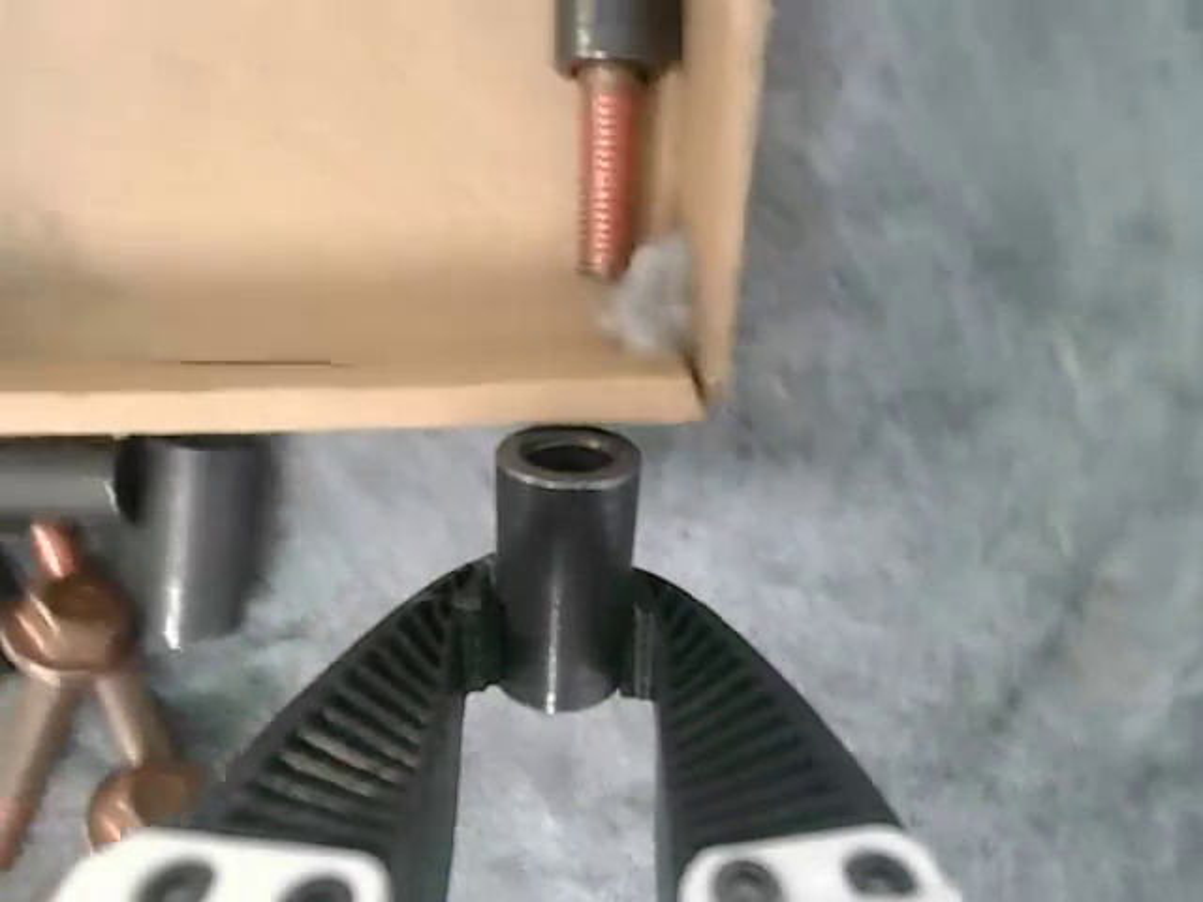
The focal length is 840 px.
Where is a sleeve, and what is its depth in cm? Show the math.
Position in the image: (561, 574)
Edge pixels: (562, 711), (568, 427)
Span in pixels = sqrt((568 - 562)**2 + (711 - 427)**2) = 284 px
Real span ~ 3.7 cm
Depth = focal length * real span / span in pixels = 840 * 3.7 / 284 = 10.9 cm
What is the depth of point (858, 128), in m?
0.139
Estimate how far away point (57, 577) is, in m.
0.147
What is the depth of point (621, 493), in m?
0.102
